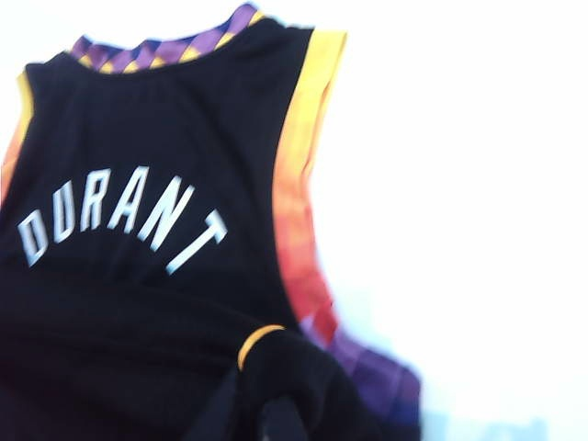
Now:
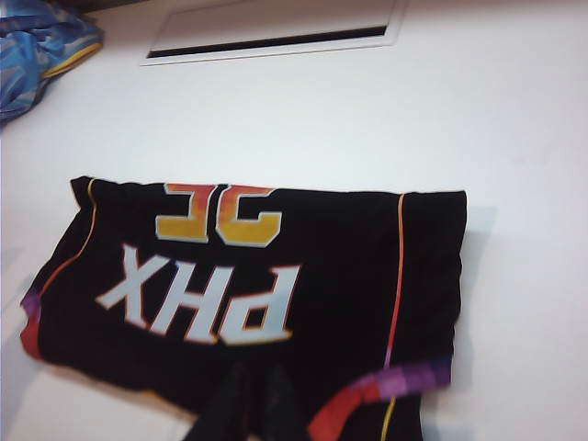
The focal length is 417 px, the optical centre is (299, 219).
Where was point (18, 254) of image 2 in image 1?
out of view
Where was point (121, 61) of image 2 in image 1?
out of view
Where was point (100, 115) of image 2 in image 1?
out of view
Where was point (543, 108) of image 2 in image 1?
out of view
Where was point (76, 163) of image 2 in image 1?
out of view
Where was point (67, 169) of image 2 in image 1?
out of view
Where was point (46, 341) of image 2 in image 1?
out of view
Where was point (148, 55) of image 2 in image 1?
out of view
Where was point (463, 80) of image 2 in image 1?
out of view
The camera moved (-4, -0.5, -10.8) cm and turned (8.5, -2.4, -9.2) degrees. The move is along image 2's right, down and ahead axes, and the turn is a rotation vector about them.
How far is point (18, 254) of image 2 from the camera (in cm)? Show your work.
Same point in image 1: out of view, so can't triangulate
Depth ≈ 53.3 cm
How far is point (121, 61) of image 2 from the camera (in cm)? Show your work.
Same point in image 1: out of view, so can't triangulate
Depth ≈ 65.1 cm
